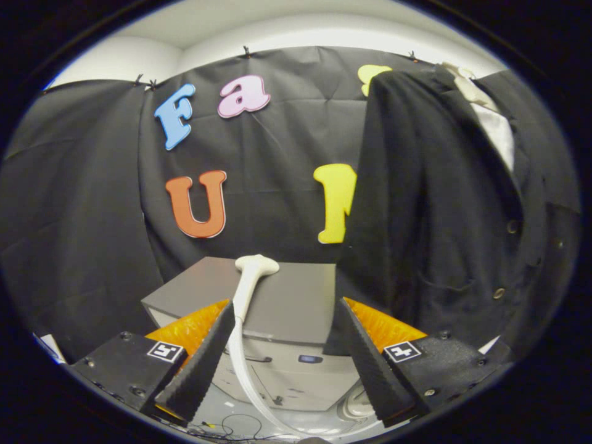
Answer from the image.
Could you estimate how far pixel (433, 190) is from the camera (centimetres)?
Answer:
19.1 centimetres
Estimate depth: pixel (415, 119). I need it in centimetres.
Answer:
18.8 centimetres
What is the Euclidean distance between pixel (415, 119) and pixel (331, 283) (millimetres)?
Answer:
374 millimetres
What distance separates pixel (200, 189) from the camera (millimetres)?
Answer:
646 millimetres
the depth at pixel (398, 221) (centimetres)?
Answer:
23.1 centimetres
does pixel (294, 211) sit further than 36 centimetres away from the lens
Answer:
yes
